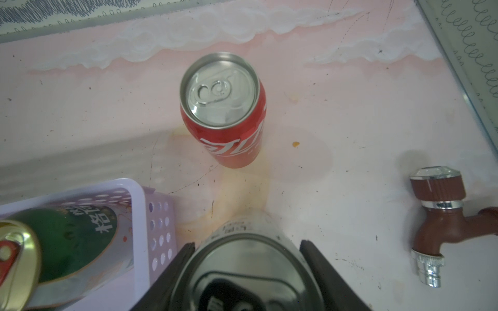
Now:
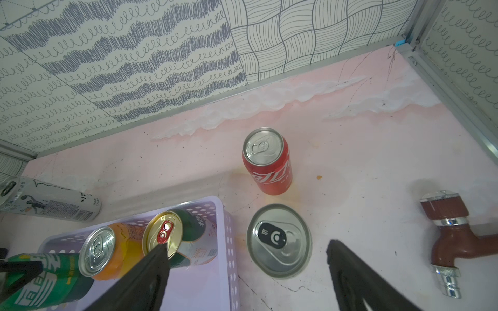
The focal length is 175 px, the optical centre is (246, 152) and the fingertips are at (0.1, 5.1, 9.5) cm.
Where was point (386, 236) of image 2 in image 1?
[368, 219]
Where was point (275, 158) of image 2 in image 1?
[242, 115]
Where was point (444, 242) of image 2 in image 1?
[432, 227]
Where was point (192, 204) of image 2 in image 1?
[90, 193]
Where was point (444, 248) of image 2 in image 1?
[431, 234]
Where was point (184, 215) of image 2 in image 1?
[54, 223]
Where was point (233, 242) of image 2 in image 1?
[172, 238]
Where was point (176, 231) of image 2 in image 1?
[23, 264]
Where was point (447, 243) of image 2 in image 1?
[435, 228]
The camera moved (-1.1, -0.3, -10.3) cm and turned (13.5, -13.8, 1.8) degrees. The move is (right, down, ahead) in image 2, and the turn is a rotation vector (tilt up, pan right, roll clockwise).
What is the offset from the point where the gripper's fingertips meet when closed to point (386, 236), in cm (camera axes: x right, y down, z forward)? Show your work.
In image 1: (368, 219)
Lens distortion: small
Without the rotation = (368, 219) rotated by (-13.5, 13.8, -1.8) degrees = (478, 293)
Shift in x = 478 - 386 = 92 px
Pixels from centre = 478 - 246 = 232 px
Depth = (focal length · move right - pixels from centre · move ahead) / shift = (175 · (-1.1) - 232 · (-10.3)) / 92 = (-192.5 - (-2389.6)) / 92 = 2197.1 / 92 = 23.9 cm
Right of the camera ≈ 19.2 cm
Down from the camera ≈ 10.8 cm
Offset = (right, down, depth) - fingertips = (19.2, 10.8, 23.9) - (0.1, 5.1, 9.5) = (19.1, 5.7, 14.4) cm
Is that point where the fingertips would close? no
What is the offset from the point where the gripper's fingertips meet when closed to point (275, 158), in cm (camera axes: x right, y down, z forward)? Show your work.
In image 1: (242, 115)
Lens distortion: small
Without the rotation = (242, 115) rotated by (-13.5, 13.8, -1.8) degrees = (284, 156)
Shift in x = 284 - 275 = 9 px, too small to triangulate
Depth by eye ≈ 21.7 cm
Right of the camera = (x - centre x) · depth / focal length = (275 - 246) · 21.7 / 175 = 3.6 cm
Down from the camera = (y - centre y) · depth / focal length = (158 - 152) · 21.7 / 175 = 0.7 cm
Offset = (right, down, depth) - fingertips = (3.6, 0.7, 21.7) - (0.1, 5.1, 9.5) = (3.5, -4.4, 12.2) cm
Is that point where the fingertips would close? no
